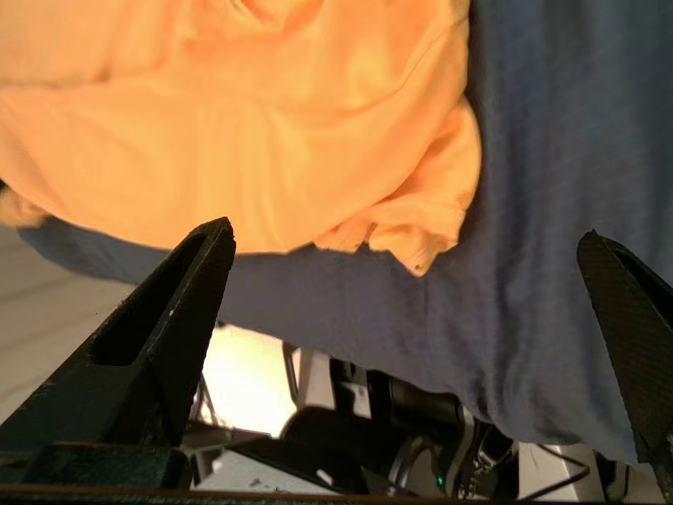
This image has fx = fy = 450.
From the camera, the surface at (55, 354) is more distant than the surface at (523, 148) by 1184 millimetres.
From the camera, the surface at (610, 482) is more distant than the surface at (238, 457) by 90 millimetres.
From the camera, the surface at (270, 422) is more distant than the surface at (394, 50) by 1151 millimetres.
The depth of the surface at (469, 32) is 196 millimetres.
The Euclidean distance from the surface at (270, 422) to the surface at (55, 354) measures 665 millimetres.
